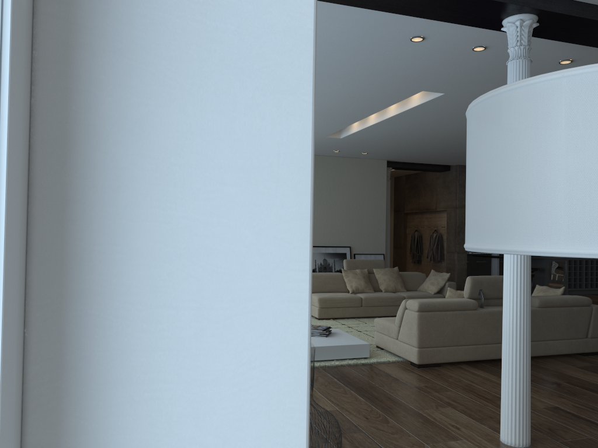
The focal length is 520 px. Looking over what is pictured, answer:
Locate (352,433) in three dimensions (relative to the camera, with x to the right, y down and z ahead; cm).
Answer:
(37, 147, 362)

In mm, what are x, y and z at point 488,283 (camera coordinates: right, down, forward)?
(2147, 678, 5868)

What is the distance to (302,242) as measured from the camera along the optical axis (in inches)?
25.8

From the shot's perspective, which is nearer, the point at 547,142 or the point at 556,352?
the point at 547,142

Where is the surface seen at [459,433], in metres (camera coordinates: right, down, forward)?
(1.13, 1.48, 3.65)

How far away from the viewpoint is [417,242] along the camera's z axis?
1323 cm

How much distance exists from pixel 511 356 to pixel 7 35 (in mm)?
3610

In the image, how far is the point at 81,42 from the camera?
22.7 inches

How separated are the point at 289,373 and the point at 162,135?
0.33 metres

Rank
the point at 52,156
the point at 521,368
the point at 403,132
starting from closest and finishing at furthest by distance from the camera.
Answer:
the point at 52,156 → the point at 521,368 → the point at 403,132

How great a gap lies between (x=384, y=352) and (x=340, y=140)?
13.4ft

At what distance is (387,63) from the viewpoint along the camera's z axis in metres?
4.85

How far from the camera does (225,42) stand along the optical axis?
24.7 inches

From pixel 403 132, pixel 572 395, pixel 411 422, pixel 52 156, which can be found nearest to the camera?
pixel 52 156

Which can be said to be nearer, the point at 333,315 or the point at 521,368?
the point at 521,368

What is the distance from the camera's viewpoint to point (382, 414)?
158 inches

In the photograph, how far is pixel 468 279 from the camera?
5835mm

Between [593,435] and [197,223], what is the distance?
4054mm

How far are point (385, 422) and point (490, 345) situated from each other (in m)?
2.35

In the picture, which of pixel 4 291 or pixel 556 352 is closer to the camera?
pixel 4 291

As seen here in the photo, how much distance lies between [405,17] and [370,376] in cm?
328

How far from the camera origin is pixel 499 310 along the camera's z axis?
5717mm

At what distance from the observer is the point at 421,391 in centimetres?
463
